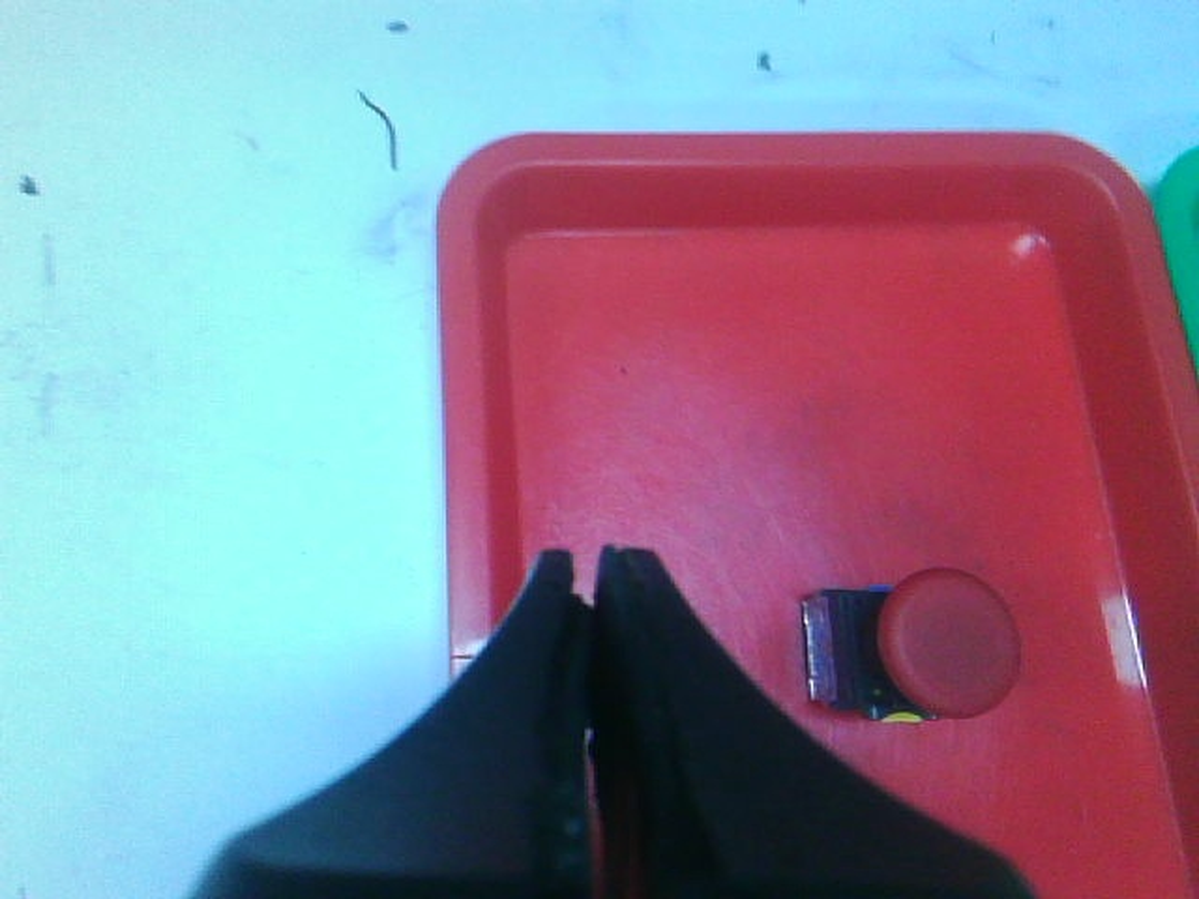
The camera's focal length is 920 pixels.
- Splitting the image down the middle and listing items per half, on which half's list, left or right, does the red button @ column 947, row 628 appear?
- Right
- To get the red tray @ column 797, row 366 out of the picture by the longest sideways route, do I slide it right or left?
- Left
